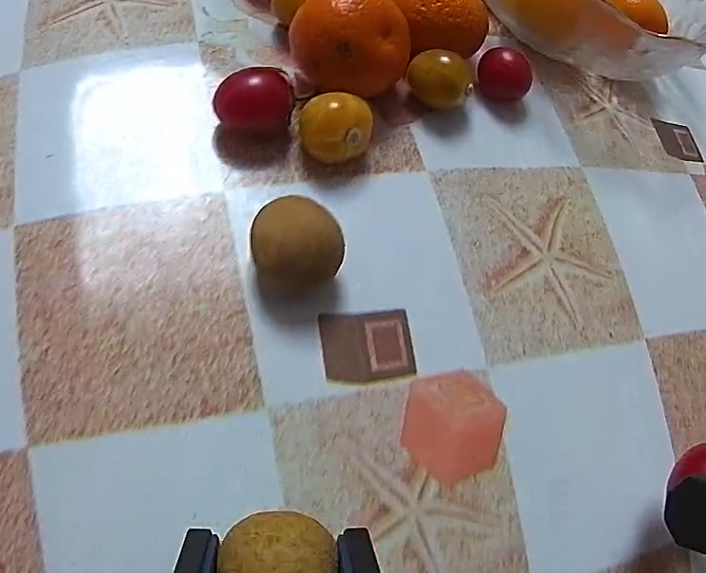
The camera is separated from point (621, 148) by 8.5 in.
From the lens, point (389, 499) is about 5.7 in away.
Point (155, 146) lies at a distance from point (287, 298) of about 2.6 in.
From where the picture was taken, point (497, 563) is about 5.6 in away.
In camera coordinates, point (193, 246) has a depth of 6.3 in.
